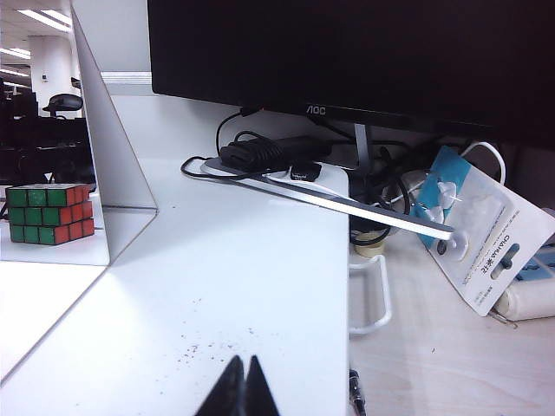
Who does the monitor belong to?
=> I can't tell who owns the monitor from the photo.
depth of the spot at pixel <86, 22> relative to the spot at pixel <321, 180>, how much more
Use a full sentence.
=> The spot at pixel <86, 22> sits deeper in the scene than the spot at pixel <321, 180>, by 131 mm.
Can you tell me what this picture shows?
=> It shows a white desk surface with a puzzle cube on the left, a black monitor at the back, and black cables and a blue and white package near the monitor.
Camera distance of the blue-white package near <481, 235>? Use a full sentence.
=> The z-distance from the camera to the blue-white package near <481, 235> is 383 mm.
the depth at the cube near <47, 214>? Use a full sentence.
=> The cube near <47, 214> has a depth from the camera of 363 mm.
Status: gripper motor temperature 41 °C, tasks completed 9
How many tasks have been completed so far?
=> 9 tasks have been completed.
